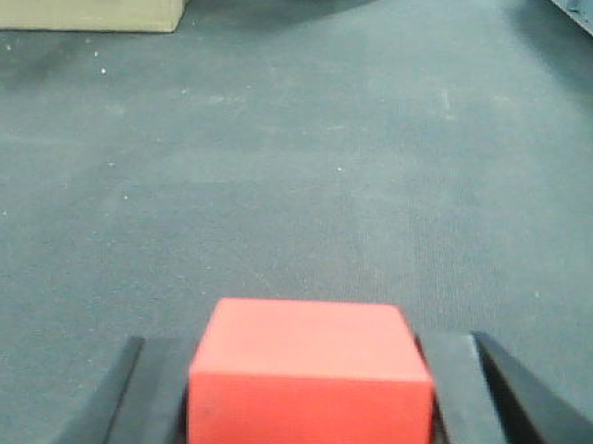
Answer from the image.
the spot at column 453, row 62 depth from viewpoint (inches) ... 35.3
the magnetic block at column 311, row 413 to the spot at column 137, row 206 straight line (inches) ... 21.4
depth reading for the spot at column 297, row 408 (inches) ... 3.5
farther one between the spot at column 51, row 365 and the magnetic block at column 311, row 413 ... spot at column 51, row 365
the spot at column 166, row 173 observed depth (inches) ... 26.0
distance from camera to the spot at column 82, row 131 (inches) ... 29.1
